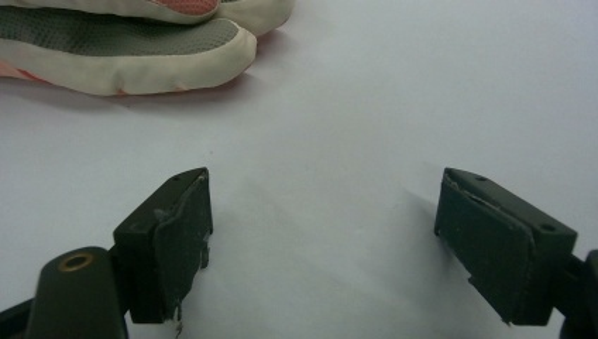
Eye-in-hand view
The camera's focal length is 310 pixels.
Prompt: Q: distance between the point at (512,298) and the point at (334,68)?
1) 188 millimeters
2) 120 millimeters
Response: 2

Prompt: The point at (26,96) is how far from the camera?
1) 85 millimeters
2) 139 millimeters
Response: 2

Prompt: Kindly provide the distance between the point at (14,168) and the point at (289,194).
1) 111 millimeters
2) 231 millimeters
Response: 1

Prompt: Tell me the distance from the viewpoint to the point at (512,298).
1) 32 millimeters
2) 7 millimeters
3) 15 millimeters
4) 65 millimeters
Response: 4

Prompt: Of the two, the point at (289,194) and the point at (334,68), which is closest to the camera?
1) the point at (334,68)
2) the point at (289,194)
Response: 2

Prompt: Let me know the depth of the point at (289,187).
1) 229 millimeters
2) 123 millimeters
Response: 2

Prompt: Tell me the distance between the point at (23,198) and the point at (26,96).
1) 111 millimeters
2) 161 millimeters
3) 53 millimeters
4) 77 millimeters
Response: 3

Prompt: I'd like the distance from the camera to the point at (14,168).
1) 56 millimeters
2) 122 millimeters
Response: 2

